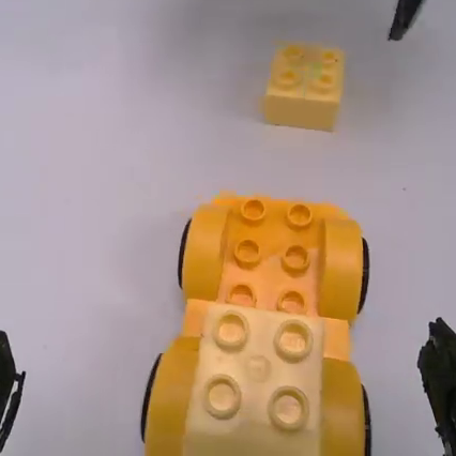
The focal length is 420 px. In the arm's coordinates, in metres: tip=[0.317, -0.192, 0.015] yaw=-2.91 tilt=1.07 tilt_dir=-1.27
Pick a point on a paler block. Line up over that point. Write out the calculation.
Paler block: at (259, 413)
Where the gripper would land: (221, 369)
Gap right in the image ~ 0.009 m
Gap up in the image ~ -0.010 m
Image right, in the arm's axes = (cos(yaw), sin(yaw)) = (cos(-2.91), sin(-2.91)) = (-0.973, -0.230)
Image up, in the arm's axes = (-sin(yaw), cos(yaw)) = (0.230, -0.973)
Move = gap right * image right + gap up * image up = 0.009 * (-0.973, -0.230) + (-0.010) * (0.230, -0.973) = (-0.011, 0.008) m
New position = tip + move = (0.317, -0.192) + (-0.011, 0.008) = (0.306, -0.184) m
Length of the move = sqrt((-0.011)**2 + 0.008**2) = 0.014 m
Lined up to begin with (within 0.02 m)? 0.014 < 0.02, so yes
